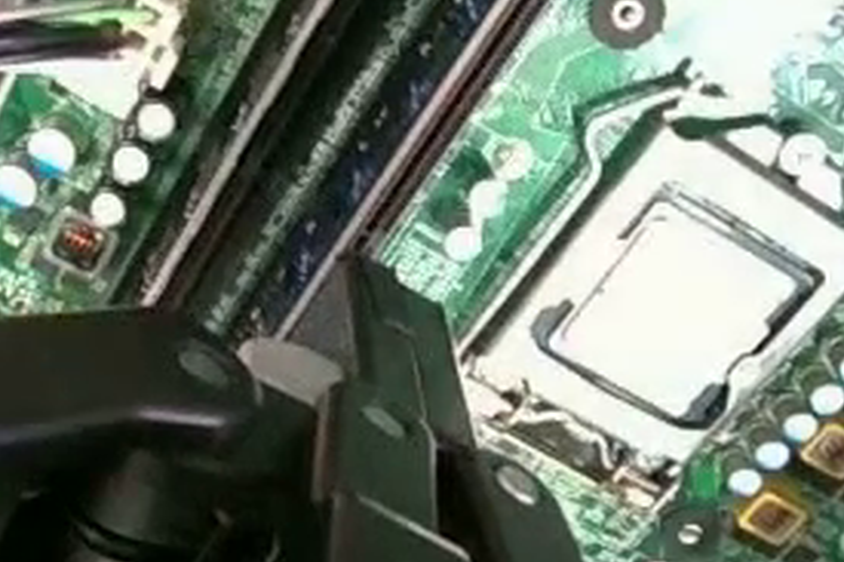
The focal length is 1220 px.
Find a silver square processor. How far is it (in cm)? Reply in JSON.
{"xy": [664, 299], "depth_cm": 21.3}
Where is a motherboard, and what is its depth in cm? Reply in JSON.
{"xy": [799, 109], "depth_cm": 19.9}
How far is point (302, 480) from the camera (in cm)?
11.5
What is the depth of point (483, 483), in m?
0.128
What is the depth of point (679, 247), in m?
0.208
